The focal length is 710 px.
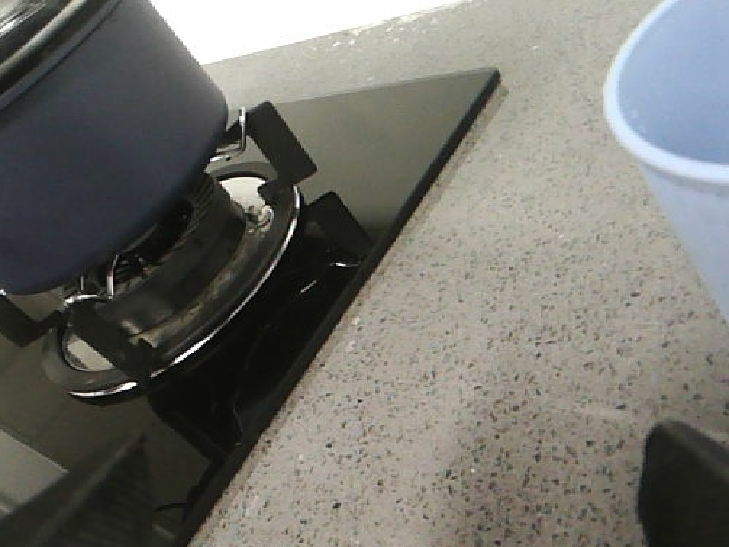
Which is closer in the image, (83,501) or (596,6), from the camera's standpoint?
(83,501)

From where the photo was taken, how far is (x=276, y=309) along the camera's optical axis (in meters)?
0.344

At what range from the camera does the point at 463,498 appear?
0.733 ft

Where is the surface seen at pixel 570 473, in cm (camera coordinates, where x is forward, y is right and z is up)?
(20.9, 6.2, -6.0)

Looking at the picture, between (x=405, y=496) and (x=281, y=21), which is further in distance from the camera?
(x=281, y=21)

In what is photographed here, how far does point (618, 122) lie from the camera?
138 millimetres

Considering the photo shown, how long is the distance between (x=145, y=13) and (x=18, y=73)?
0.075 metres

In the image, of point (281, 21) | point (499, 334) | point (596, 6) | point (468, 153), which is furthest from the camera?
point (281, 21)

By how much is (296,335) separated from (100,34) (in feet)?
0.490

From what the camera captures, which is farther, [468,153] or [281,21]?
[281,21]

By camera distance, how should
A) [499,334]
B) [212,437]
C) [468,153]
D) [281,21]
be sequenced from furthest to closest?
[281,21] > [468,153] > [212,437] > [499,334]

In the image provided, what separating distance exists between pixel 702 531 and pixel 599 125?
25.7cm

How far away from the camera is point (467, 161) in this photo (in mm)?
359

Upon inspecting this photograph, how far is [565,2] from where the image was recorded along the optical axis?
0.420 meters

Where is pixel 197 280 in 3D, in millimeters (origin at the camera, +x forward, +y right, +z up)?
(373, -86, -4)

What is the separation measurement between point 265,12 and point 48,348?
36.7 cm

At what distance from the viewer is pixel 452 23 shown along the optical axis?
48.3cm

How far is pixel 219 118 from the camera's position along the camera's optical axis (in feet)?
1.176

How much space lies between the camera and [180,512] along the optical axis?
0.925 feet

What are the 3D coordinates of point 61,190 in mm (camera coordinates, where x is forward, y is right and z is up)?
(304, -125, 34)

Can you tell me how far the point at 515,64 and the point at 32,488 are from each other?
1.086ft

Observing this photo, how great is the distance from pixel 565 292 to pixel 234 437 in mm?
146

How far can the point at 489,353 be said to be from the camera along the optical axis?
10.22 inches
